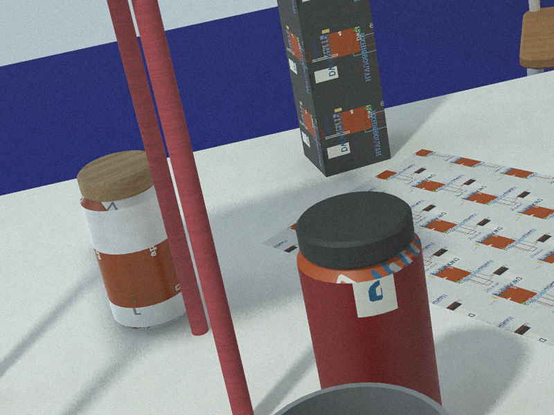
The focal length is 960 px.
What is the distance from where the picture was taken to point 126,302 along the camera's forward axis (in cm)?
69.0

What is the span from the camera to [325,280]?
0.46 m

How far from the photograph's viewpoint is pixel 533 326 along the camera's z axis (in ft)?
2.04

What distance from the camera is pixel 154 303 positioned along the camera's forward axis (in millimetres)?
688

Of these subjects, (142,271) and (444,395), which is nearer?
(444,395)

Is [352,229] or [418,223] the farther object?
[418,223]

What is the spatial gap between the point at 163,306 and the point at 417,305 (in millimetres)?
269

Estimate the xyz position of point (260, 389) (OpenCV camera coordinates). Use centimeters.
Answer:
(-1.0, 11.7, 61.2)

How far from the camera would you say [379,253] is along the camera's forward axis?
0.45 meters

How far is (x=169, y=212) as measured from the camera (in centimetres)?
64.1

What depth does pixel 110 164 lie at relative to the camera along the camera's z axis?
68.0 centimetres

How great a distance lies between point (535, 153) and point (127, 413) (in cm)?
44.9

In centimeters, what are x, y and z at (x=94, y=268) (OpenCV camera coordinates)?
(-15.5, 5.1, 81.0)

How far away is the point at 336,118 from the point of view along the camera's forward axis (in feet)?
2.87

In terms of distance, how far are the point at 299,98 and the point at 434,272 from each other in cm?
27.0

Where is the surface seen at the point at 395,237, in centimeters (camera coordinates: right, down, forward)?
(5.6, 1.4, 45.1)

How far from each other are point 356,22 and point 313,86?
0.07 meters

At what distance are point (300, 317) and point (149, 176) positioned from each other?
147 millimetres

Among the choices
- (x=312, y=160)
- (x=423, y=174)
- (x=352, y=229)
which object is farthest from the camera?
(x=312, y=160)

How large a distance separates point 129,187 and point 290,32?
0.28 m

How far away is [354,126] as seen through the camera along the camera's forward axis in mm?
882

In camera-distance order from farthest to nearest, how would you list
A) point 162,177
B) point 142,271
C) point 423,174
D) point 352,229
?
point 423,174 → point 142,271 → point 162,177 → point 352,229
